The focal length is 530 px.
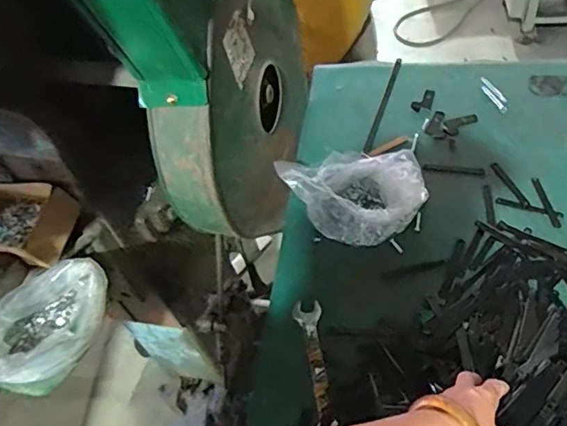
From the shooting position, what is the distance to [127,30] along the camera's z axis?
0.542m

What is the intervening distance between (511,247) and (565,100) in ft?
1.146

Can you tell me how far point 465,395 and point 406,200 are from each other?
32.8 cm

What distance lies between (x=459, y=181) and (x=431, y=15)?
2.053 m

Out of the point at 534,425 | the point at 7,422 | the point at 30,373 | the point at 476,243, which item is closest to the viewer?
the point at 534,425

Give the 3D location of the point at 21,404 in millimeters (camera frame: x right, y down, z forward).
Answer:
(-761, 563, 1694)

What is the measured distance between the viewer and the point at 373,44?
8.420 ft

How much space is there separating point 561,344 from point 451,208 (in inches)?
10.41

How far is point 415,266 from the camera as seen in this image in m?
0.765

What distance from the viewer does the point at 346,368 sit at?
27.14 inches

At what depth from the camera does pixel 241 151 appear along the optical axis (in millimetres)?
728

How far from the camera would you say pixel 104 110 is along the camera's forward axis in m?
0.669

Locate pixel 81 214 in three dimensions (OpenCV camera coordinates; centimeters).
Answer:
(-28.0, 0.1, 78.9)

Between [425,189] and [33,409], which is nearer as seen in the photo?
[425,189]

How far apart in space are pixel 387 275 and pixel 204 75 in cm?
38.2

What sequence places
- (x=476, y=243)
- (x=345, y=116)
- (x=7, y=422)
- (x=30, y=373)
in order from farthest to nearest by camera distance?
(x=7, y=422), (x=345, y=116), (x=476, y=243), (x=30, y=373)

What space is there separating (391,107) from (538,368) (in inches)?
21.53

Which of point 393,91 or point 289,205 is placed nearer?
point 289,205

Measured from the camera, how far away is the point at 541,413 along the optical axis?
564mm

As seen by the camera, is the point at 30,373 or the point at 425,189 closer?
the point at 30,373

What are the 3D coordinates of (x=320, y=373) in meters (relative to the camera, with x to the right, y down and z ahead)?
(0.050, 0.205, 0.683)

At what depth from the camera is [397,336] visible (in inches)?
27.33

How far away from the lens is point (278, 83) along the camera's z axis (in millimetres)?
829
